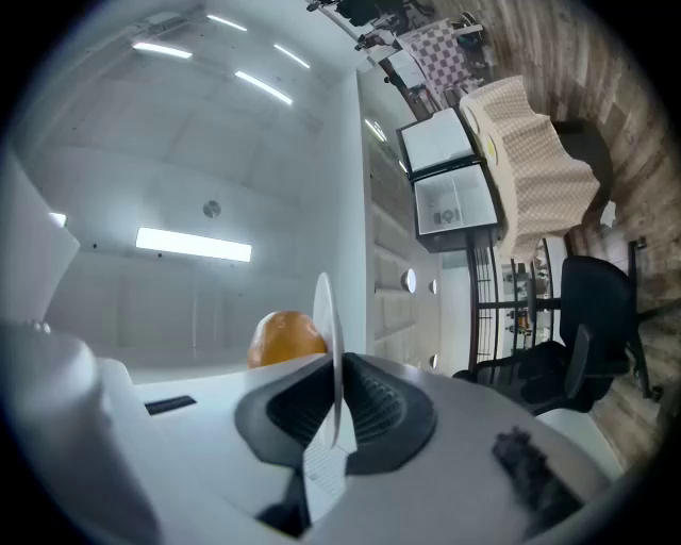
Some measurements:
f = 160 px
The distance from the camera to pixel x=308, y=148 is 3.57 m.
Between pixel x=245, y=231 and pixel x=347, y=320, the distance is 2.25 m.
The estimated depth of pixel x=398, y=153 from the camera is 5.57 m.
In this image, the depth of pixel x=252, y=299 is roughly 2.46 m.
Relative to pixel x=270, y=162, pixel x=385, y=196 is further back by 2.51 m.
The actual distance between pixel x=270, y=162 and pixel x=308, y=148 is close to 1.31 m.
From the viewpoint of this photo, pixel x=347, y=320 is 2.25 m away.
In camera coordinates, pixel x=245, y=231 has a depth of 2.49 m.
